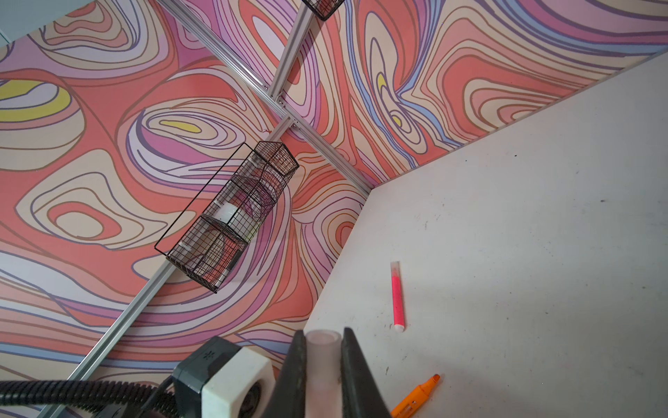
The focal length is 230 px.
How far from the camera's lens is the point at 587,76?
384 mm

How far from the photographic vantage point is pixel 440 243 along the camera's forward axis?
416 mm

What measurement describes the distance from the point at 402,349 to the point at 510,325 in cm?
15.0

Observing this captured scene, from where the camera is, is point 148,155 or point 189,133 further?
point 189,133

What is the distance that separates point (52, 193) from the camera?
0.522m

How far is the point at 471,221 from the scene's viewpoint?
0.392 meters

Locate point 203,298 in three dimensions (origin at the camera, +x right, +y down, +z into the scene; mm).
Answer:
(-303, 219, 609)

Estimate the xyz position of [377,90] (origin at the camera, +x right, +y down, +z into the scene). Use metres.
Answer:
(0.148, -0.284, 0.603)

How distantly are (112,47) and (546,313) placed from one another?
1.018 metres

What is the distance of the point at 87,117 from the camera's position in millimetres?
577

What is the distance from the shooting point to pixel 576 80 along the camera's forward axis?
394 mm

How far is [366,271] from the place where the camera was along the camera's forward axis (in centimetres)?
55.4

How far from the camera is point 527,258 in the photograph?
0.287 m

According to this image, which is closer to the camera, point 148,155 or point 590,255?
point 590,255

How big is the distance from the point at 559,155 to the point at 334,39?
49.8 cm

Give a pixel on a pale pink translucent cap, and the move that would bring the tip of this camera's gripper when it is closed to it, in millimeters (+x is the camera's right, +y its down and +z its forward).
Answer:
(323, 365), offset (2, -5, -21)

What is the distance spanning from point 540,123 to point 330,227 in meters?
0.566

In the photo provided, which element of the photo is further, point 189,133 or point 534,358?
point 189,133
